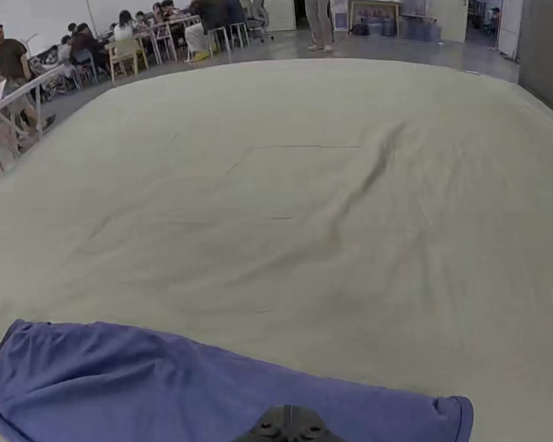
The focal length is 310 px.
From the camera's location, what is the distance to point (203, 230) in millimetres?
416

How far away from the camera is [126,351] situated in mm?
267

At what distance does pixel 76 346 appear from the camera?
27.5 cm

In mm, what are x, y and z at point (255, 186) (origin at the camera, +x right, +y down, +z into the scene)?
(-32, -54, 478)

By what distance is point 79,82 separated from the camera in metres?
5.224

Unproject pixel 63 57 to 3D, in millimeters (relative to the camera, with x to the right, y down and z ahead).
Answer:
(-3968, -3308, 4552)

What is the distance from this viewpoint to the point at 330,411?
20.8cm

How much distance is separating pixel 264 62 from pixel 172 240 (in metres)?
1.100

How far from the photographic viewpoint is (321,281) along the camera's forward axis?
325 millimetres

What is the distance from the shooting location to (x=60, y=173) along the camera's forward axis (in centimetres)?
69.4

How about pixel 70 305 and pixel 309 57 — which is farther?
pixel 309 57

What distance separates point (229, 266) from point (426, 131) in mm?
498

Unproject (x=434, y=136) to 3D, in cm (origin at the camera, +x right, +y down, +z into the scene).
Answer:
(31.6, -18.5, 57.0)

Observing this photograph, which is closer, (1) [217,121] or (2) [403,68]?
(1) [217,121]

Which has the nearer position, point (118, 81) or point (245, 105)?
point (245, 105)

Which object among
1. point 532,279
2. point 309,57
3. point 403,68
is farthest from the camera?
point 309,57

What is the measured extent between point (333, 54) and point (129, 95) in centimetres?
360.7

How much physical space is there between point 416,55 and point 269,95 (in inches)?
174.61

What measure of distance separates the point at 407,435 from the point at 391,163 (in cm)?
41.7

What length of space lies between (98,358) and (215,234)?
0.696ft

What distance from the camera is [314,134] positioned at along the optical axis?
60.0 centimetres

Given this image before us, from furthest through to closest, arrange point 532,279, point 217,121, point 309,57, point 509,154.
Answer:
point 309,57 → point 217,121 → point 509,154 → point 532,279

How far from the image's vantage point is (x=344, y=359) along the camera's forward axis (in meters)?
0.253
